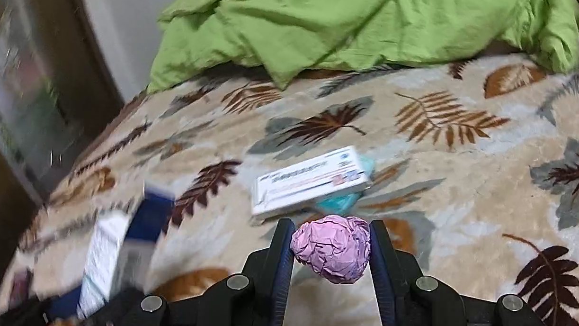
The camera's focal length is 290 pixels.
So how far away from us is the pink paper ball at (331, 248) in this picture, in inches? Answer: 4.3
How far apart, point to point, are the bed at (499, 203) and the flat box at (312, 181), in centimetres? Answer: 17.8
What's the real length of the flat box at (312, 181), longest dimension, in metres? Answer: 0.112
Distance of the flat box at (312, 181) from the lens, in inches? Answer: 10.7
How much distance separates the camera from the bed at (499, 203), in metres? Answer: 0.233
